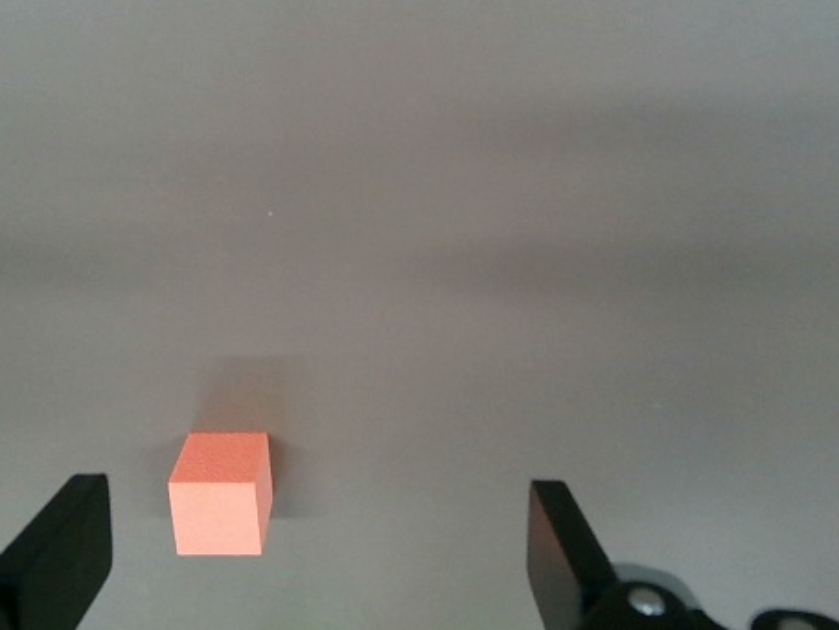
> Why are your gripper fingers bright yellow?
Your gripper fingers are black, not bright yellow.
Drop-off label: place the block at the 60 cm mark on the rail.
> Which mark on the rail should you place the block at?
The 60 cm mark
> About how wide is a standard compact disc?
About 12 cm
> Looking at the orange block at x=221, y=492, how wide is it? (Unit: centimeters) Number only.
7.4
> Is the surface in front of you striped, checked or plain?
Plain, with soft shadows
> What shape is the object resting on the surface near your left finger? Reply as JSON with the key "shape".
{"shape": "cube"}
